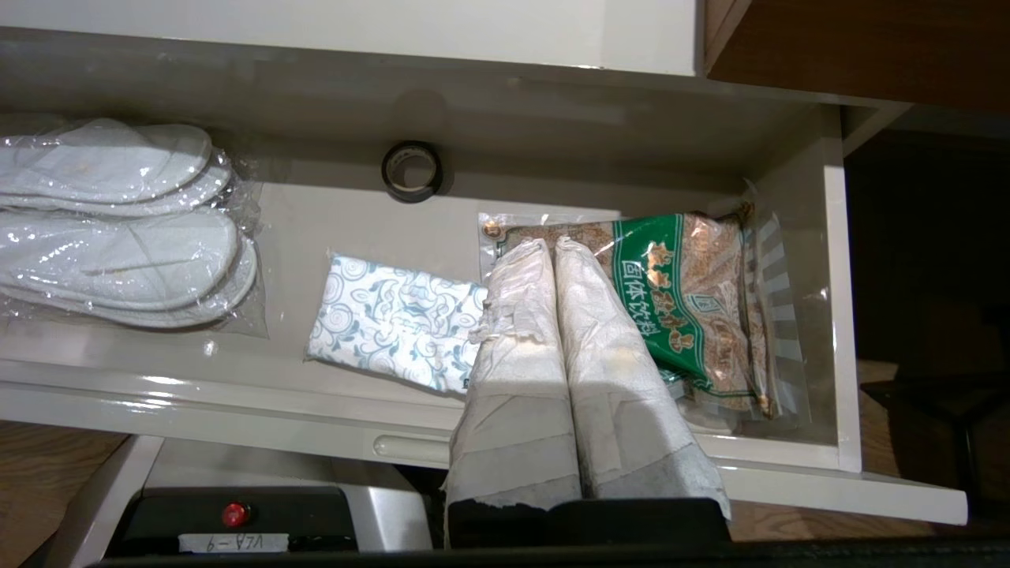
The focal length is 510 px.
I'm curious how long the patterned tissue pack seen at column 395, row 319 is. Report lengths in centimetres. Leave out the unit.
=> 14.8
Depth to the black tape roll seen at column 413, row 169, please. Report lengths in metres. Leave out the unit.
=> 0.538
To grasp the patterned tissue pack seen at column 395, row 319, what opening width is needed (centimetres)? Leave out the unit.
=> 9.9
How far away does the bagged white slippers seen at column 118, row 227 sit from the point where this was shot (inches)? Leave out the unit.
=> 19.6
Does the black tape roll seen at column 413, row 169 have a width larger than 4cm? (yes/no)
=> yes
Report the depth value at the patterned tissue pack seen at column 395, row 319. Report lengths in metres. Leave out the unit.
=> 0.471
